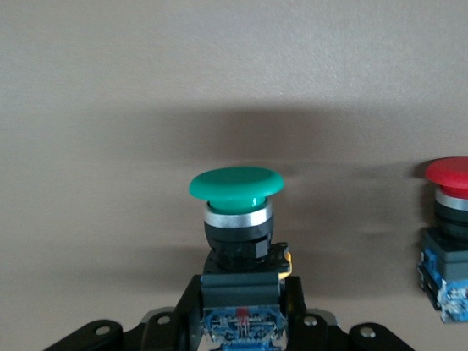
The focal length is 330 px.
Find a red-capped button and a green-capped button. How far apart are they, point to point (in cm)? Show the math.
Red-capped button: at (467, 178), depth ≈ 14.6 cm
Green-capped button: at (234, 190), depth ≈ 12.7 cm
Offset across the image ≈ 10.3 cm
Depth offset = 14.6 - 12.7 = 1.9 cm
Distance = √(offset across the image² + depth offset²) = √(10.3² + 1.9²) = 10.5 cm
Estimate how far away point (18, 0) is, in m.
0.169
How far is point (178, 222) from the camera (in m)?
0.191
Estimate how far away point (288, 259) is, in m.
0.146
